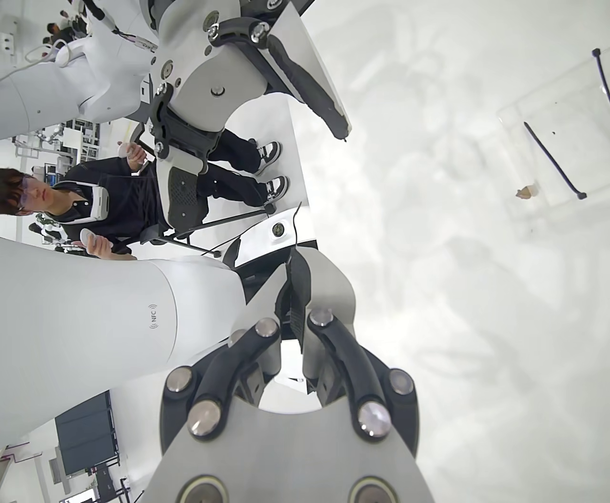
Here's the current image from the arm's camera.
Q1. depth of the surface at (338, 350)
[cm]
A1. 7.2

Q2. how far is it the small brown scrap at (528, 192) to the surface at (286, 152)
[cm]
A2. 111.7

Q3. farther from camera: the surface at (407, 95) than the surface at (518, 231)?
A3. yes

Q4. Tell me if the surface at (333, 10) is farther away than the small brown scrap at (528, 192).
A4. yes

